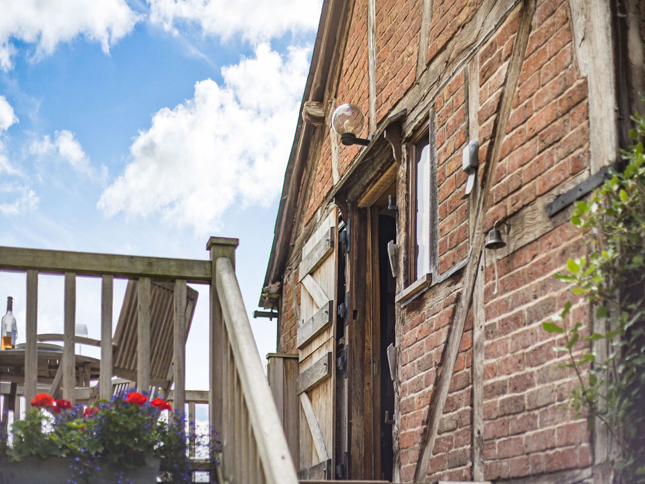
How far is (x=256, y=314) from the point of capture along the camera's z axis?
9055 millimetres

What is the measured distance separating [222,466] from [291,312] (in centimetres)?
503

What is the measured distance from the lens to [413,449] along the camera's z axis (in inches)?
181

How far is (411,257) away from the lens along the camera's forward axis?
512 cm

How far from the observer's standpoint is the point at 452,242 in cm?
438

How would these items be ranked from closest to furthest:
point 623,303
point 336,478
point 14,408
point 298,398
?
point 623,303 < point 14,408 < point 336,478 < point 298,398

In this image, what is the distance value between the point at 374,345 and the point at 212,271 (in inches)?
116

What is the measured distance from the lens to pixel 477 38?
436 centimetres

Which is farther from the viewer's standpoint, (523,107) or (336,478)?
(336,478)

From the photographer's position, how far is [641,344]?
288 cm

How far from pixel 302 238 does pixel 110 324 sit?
188 inches

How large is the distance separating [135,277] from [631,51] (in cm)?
217

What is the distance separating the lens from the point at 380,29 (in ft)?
20.2

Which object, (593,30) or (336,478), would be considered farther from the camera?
(336,478)

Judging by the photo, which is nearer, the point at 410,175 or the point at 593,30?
the point at 593,30

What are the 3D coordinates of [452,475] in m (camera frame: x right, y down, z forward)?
(0.66, 1.18, 4.08)

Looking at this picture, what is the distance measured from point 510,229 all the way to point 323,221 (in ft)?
11.3

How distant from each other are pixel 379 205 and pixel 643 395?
12.4 feet

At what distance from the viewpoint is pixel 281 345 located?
8.34 meters

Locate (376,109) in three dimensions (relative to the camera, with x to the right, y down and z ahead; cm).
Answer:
(40, -98, 601)

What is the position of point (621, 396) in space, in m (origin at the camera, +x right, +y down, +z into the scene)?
(1.05, 0.54, 2.84)

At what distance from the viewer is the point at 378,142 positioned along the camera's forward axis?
224 inches

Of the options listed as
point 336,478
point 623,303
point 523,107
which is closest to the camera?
point 623,303
